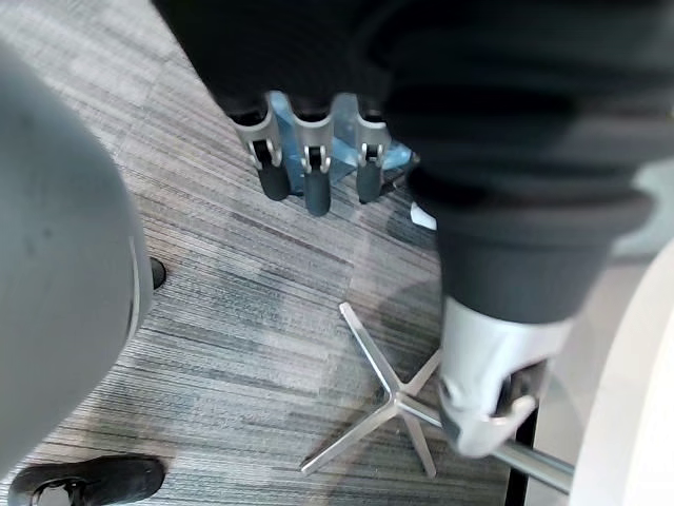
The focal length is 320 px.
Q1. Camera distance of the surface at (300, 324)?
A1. approximately 61.8 cm

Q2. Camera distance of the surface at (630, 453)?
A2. approximately 13.8 cm

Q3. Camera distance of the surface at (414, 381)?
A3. approximately 67.2 cm

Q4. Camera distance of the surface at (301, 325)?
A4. approximately 61.9 cm

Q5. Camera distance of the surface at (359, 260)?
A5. approximately 69.3 cm

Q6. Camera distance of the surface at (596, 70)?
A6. approximately 4.1 cm

